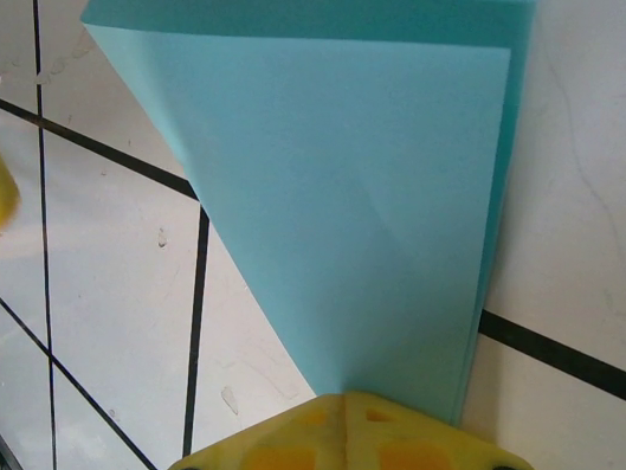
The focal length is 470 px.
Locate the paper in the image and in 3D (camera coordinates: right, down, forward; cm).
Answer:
(359, 194), at (0.8, -0.7, 8.2)

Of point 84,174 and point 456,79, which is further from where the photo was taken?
point 84,174

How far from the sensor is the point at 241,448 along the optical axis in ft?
0.228

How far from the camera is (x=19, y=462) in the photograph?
267mm

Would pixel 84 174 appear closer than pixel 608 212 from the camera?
No

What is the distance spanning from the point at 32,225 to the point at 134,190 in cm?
8.7

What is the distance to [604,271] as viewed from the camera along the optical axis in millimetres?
60

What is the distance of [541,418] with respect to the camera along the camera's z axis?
68 mm

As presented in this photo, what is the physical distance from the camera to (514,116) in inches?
2.56

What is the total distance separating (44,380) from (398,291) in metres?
0.201

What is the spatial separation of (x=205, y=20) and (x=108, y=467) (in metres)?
0.168

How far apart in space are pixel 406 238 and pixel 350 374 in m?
0.031

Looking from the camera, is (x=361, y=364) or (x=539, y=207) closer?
(x=539, y=207)

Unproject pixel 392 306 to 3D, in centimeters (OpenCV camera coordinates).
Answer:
(1.4, 1.3, 8.2)

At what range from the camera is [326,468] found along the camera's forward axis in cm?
6.3

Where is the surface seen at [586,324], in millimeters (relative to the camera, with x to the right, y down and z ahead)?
(38, 12, 62)

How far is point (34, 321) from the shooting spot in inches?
8.35

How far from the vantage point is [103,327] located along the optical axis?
6.52 inches
